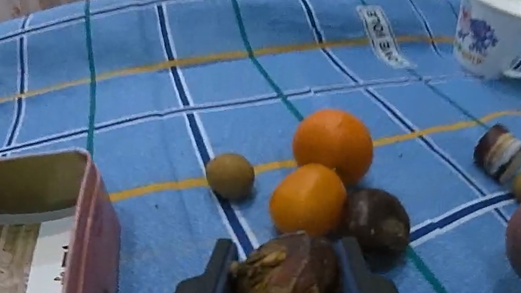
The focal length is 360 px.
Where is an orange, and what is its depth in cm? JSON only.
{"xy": [330, 137], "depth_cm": 19.0}
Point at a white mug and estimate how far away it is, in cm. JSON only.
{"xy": [495, 29], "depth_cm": 32.8}
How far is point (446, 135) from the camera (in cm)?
26.1
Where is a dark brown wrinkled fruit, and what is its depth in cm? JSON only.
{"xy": [288, 282], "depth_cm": 9.9}
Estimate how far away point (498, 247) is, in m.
0.176
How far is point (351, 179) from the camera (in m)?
0.197
